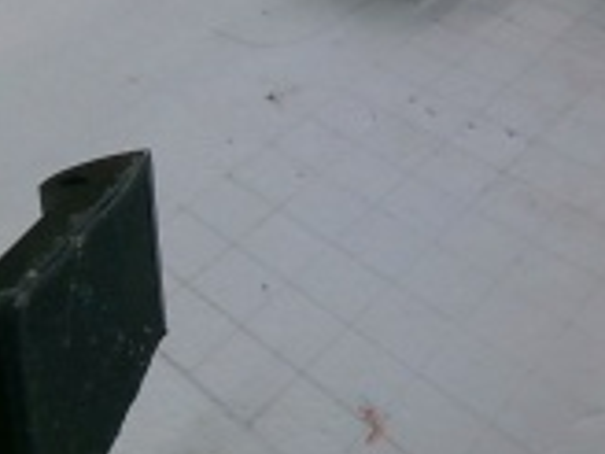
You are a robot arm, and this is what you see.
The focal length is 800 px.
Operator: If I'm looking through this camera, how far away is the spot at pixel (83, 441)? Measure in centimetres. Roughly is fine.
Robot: 8
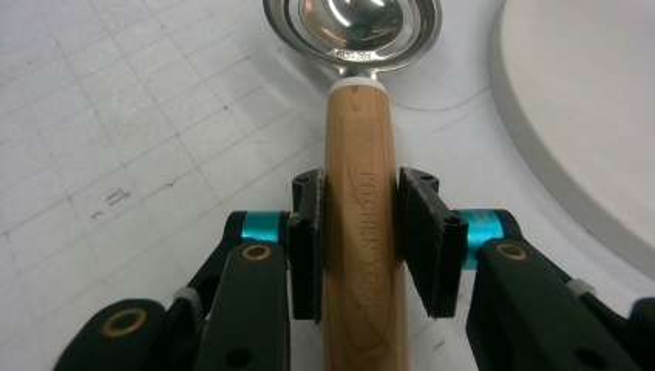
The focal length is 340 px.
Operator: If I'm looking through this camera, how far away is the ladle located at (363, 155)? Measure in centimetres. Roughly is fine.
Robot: 9
